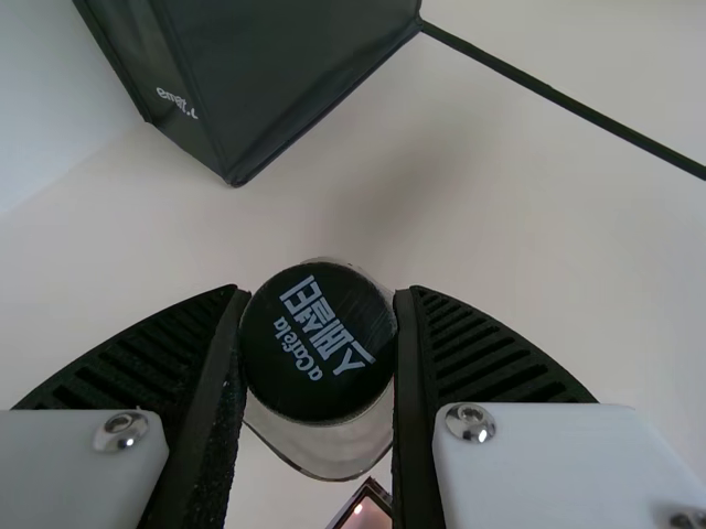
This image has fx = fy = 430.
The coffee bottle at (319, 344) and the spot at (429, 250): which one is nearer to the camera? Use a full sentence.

Looking at the coffee bottle at (319, 344) and the spot at (429, 250), what sits nearer the lens is the coffee bottle at (319, 344).

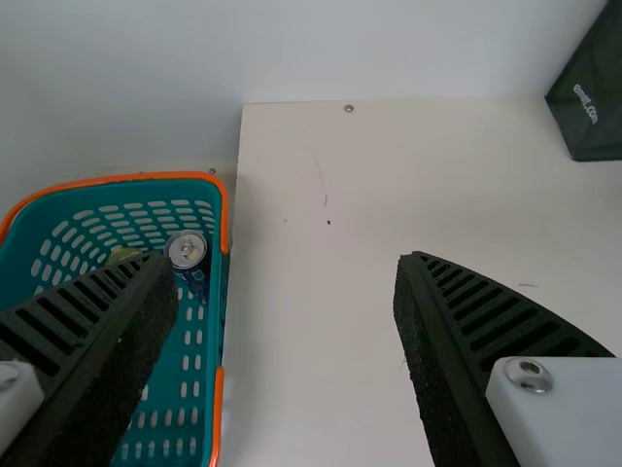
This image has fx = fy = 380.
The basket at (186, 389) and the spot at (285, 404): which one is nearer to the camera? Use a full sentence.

Looking at the basket at (186, 389) and the spot at (285, 404), what sits nearer the lens is the spot at (285, 404).

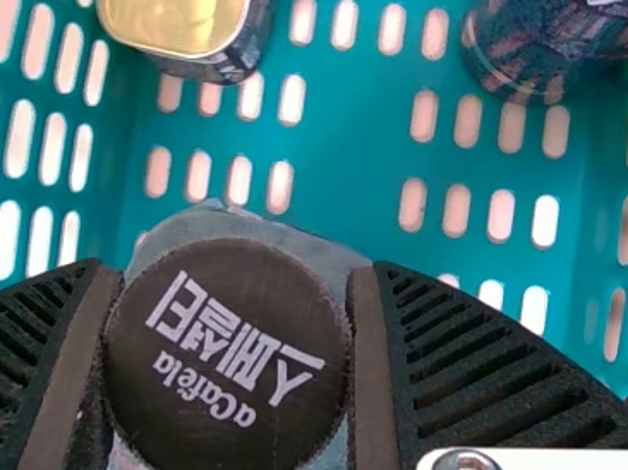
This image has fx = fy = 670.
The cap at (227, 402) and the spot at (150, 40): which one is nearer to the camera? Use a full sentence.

Looking at the cap at (227, 402) and the spot at (150, 40), what sits nearer the lens is the cap at (227, 402).

